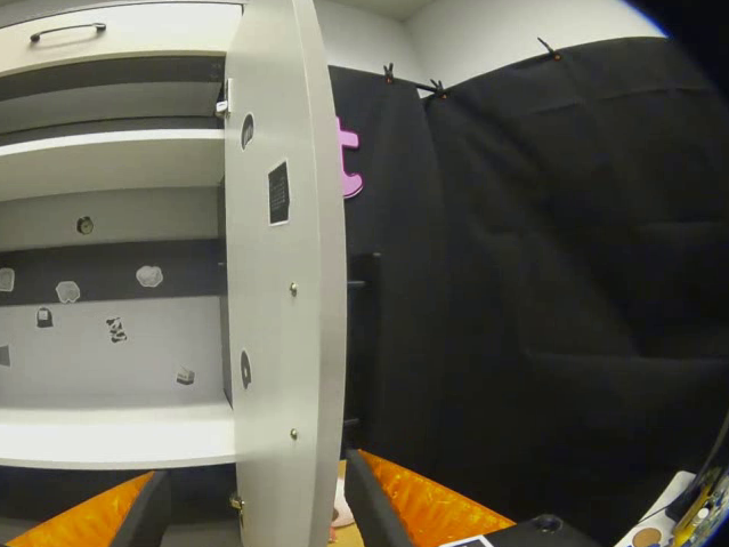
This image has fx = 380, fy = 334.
**What's the depth of the spot at 440,431 in this frame, in centimetres? A rough figure will do.**
44

**What's the depth of the spot at 318,543 in this frame, in centimetres? A rough figure will do.**
7

**What's the depth of the spot at 123,74 in this frame, in centimetres? A rough figure will do.**
15

